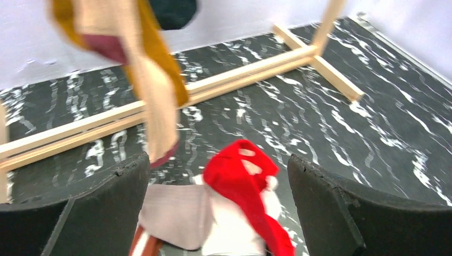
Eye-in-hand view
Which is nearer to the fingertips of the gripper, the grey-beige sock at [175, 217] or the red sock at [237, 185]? The red sock.
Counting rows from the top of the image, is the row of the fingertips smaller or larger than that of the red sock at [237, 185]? Smaller.
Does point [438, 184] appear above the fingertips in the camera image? No.
